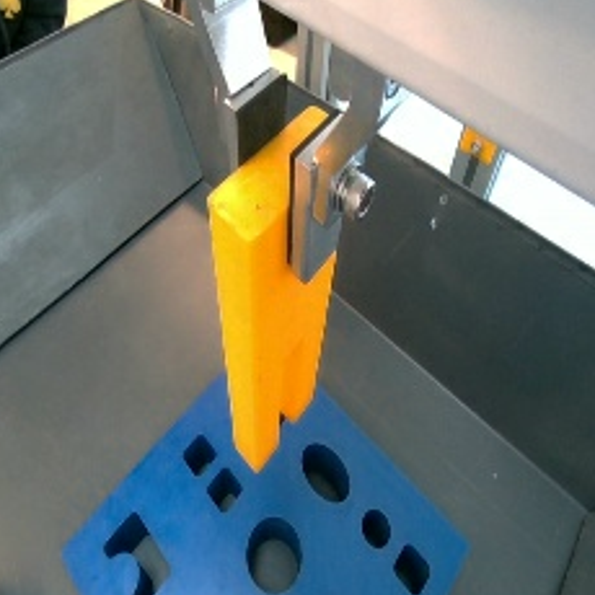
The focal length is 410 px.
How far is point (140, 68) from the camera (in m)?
0.56
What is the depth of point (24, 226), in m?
0.47
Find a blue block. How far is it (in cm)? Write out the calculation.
Location: (329, 536)
Opposite edges: (99, 510), (435, 510)
Span in pixels = 435 - 99 = 336 px
True span ≈ 27.5 cm
Depth = focal length · true span / span in pixels = 410 · 27.5 / 336 = 33.6 cm
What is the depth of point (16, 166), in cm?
47.0
